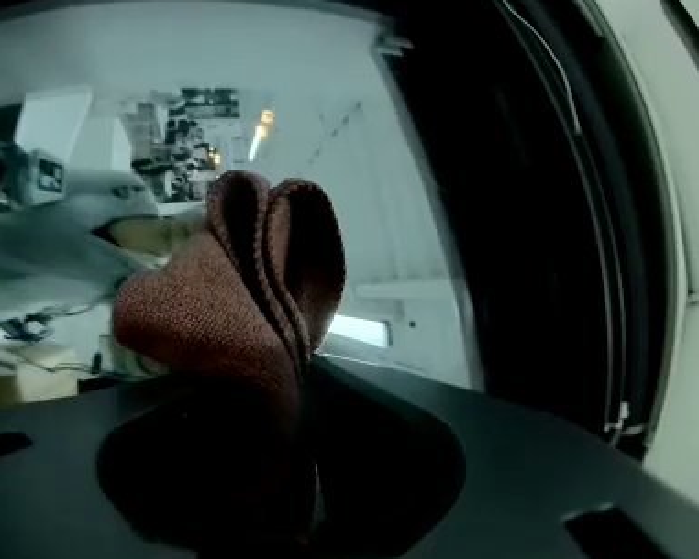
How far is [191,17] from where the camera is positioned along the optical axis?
26.5 centimetres

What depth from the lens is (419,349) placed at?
2080mm

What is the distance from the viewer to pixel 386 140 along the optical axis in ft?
6.58

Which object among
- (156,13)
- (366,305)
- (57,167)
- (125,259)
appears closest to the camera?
(156,13)

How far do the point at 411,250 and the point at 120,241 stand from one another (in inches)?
71.05

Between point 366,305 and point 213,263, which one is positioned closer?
point 213,263

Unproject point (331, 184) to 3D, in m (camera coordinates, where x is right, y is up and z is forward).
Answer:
(-0.176, 1.008, 2.828)

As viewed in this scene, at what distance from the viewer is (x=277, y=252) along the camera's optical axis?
9.4 centimetres

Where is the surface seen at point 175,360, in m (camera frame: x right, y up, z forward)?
(-0.052, -0.027, 0.075)

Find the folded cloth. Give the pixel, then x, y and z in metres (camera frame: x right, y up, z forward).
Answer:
[239, 279], at (-0.036, -0.001, 0.087)

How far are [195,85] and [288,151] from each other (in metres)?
3.31

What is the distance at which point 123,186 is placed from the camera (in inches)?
21.66

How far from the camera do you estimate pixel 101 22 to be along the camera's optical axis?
199mm

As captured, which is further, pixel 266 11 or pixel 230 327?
pixel 266 11

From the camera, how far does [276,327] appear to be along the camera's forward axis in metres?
0.09

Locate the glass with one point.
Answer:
(70,127)

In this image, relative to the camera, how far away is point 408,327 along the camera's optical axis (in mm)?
2148

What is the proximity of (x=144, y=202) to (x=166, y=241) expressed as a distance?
12.8 cm

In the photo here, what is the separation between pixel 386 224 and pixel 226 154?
12.558 feet
